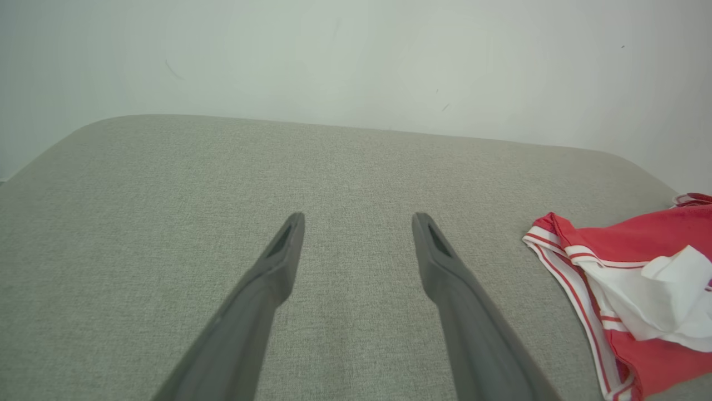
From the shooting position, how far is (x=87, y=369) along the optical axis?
148 mm

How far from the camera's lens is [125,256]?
205 mm

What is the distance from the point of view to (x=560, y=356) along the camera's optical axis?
0.199 metres

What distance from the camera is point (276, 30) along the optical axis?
1.578 ft

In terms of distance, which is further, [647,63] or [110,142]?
[647,63]

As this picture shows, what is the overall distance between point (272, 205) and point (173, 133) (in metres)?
0.201

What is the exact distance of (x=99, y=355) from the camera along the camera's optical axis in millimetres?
156

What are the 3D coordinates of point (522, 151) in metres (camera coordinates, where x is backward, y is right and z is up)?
(-0.458, 0.286, 0.070)

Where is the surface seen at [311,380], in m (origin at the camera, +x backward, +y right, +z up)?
(-0.165, -0.027, -0.116)

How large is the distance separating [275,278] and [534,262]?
0.264m

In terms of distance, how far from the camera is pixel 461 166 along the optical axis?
370 mm

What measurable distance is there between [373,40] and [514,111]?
1.228ft

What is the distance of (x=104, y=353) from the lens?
15.7 centimetres

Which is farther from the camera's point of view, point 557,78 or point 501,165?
point 557,78

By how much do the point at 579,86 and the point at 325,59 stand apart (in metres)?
0.584

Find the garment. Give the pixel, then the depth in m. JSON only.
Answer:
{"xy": [633, 278], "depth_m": 0.225}

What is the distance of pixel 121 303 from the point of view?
17.9 centimetres

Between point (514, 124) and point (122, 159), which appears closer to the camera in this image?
point (122, 159)
